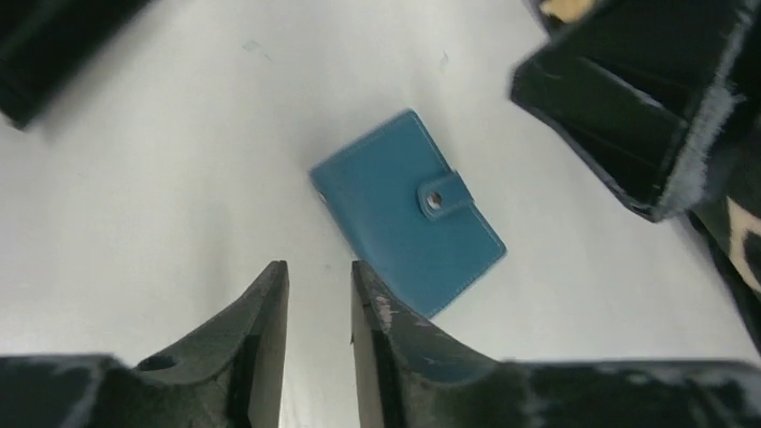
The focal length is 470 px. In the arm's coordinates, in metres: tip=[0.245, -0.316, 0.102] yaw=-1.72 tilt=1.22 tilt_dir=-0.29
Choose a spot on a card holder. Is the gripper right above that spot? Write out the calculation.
Card holder: at (399, 199)
Spot straight below the gripper: (254, 306)
Offset right in the picture ~ 0.075 m
Offset up in the picture ~ 0.059 m
Picture right, in the arm's axes = (cos(yaw), sin(yaw)) = (cos(-1.72), sin(-1.72)) = (-0.149, -0.989)
Picture up, in the arm's axes = (-sin(yaw), cos(yaw)) = (0.989, -0.149)
Move = offset right * picture right + offset up * picture up = 0.075 * (-0.149, -0.989) + 0.059 * (0.989, -0.149) = (0.047, -0.083) m
Goal = tip + move = (0.245, -0.316) + (0.047, -0.083) = (0.292, -0.399) m
Distance to move = sqrt(0.047**2 + (-0.083)**2) = 0.095 m
Lined up (within 0.02 m)? 0.095 >= 0.02, so no
